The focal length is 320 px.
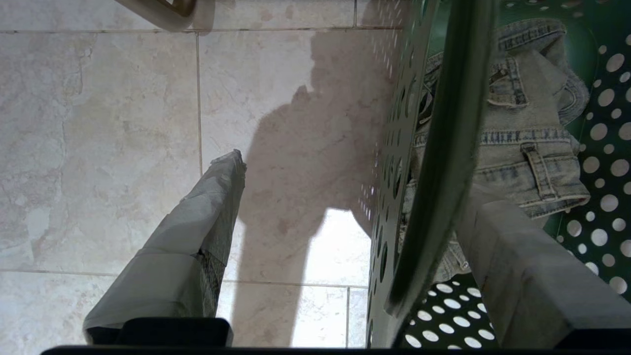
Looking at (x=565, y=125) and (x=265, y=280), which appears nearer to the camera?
(x=565, y=125)

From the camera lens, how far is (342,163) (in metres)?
0.433

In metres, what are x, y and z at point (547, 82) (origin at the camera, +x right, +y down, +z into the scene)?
(0.232, -0.095, 0.313)

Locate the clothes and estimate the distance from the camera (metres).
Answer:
(527, 123), 0.305 metres

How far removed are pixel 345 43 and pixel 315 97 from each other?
79mm

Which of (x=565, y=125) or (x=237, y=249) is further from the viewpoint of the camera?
(x=237, y=249)

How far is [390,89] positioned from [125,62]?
0.367m

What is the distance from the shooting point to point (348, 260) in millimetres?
446

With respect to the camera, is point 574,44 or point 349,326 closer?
point 574,44

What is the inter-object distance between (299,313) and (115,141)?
0.364 metres

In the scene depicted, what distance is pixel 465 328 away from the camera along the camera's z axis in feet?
1.009

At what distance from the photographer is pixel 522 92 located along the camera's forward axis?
0.310 m

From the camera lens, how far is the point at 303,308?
46.1 centimetres

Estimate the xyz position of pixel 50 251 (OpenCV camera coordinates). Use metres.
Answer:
(-0.404, 0.111, 0.491)

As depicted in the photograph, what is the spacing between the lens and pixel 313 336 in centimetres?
46.6

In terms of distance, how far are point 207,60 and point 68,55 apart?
202 mm

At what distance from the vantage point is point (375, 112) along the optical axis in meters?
0.422

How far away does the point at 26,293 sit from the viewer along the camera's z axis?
503 mm
